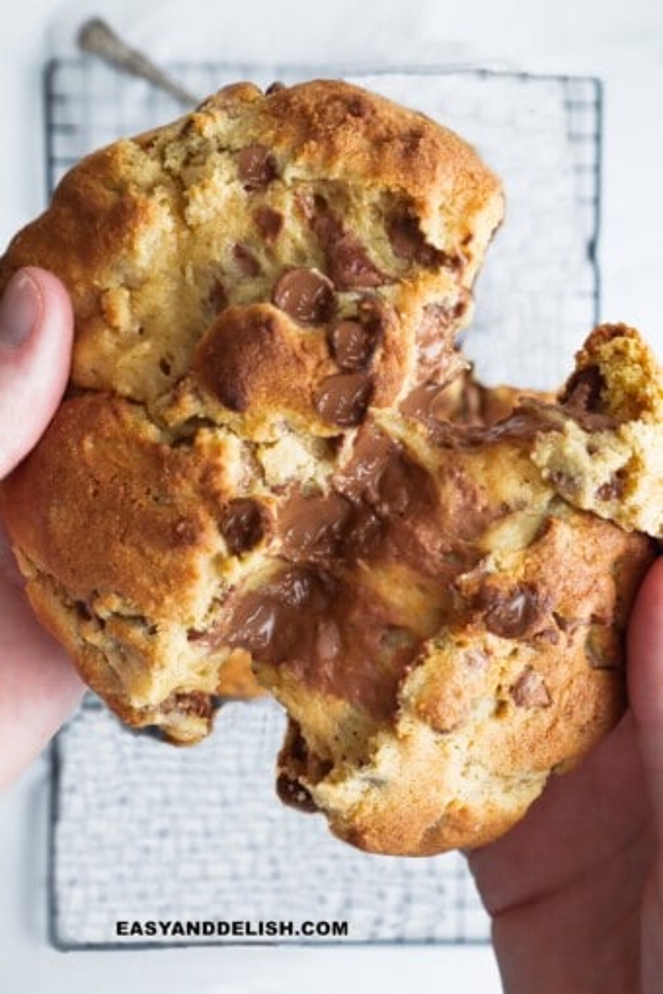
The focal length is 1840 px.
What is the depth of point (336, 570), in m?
0.47
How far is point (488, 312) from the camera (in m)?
0.81
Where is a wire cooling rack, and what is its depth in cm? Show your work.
Pixel: (225, 784)
Edges: (194, 940), (467, 75)
Apparent size = √((467 − 194)² + (940 − 75)²) = 907 px
Physical size ≈ 40.5 cm
Distance = focal length × physical size / apparent size = 1840 × 40.5 / 907 = 82.2 cm
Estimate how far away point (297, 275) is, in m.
0.45
